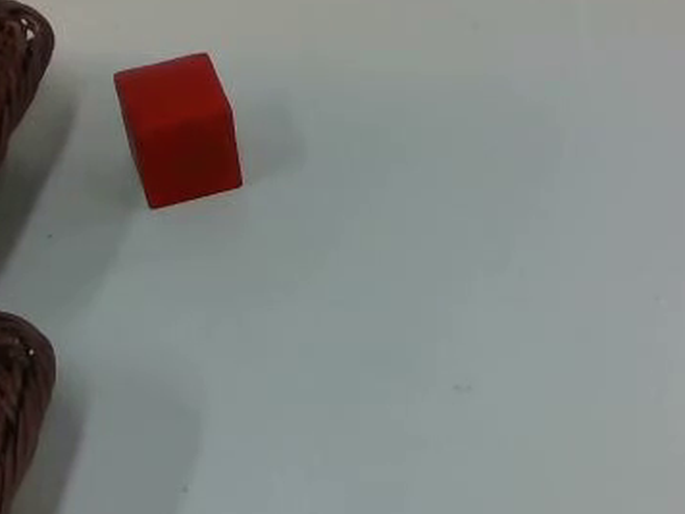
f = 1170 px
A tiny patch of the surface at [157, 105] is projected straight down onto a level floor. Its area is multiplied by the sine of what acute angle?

89°.

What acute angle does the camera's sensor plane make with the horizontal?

46°.

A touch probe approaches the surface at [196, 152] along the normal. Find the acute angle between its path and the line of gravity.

88°.

